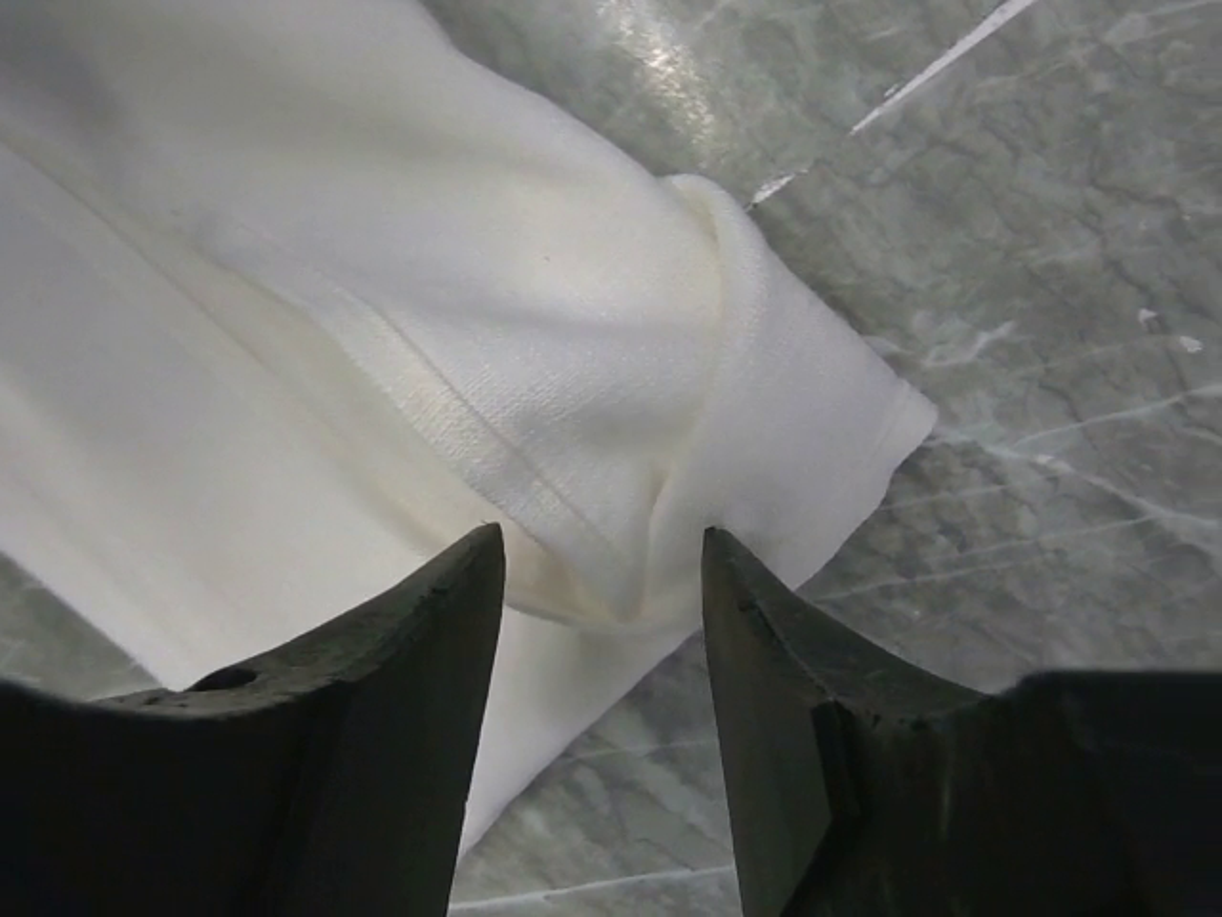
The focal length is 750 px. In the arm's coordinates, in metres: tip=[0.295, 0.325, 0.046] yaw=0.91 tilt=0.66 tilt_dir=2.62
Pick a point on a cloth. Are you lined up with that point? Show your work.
Cloth: at (346, 306)
Where the gripper would land if it went straight down: (603, 536)
Gap right in the picture ≈ -0.055 m
Gap up in the picture ≈ 0.046 m
Picture right, in the arm's axes = (cos(yaw), sin(yaw)) = (cos(0.91), sin(0.91)) = (0.614, 0.790)
Picture up, in the arm's axes = (-sin(yaw), cos(yaw)) = (-0.790, 0.614)
Move = gap right × picture right + gap up × picture up = -0.055 × (0.614, 0.790) + 0.046 × (-0.790, 0.614) = (-0.070, -0.015) m
Target = tip + move = (0.295, 0.325) + (-0.070, -0.015) = (0.225, 0.310) m
Length of the move = √((-0.070)² + (-0.015)²) = 0.072 m
Lined up (within 0.02 m)? 0.072 ≥ 0.02, so no
